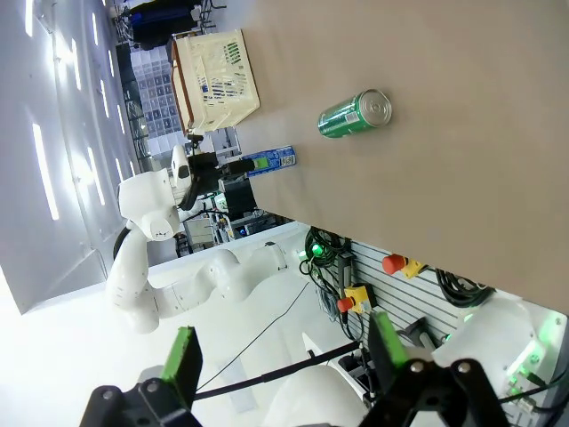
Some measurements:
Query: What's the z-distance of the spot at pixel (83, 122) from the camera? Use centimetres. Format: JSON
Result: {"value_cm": 387}
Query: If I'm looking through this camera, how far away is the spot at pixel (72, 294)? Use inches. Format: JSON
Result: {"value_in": 70}
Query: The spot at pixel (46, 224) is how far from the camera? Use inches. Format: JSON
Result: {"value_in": 95}
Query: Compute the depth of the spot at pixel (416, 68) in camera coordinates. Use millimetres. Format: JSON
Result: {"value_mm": 332}
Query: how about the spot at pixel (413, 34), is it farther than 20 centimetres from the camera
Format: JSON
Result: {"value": true}
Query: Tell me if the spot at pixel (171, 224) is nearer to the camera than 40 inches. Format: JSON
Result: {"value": true}
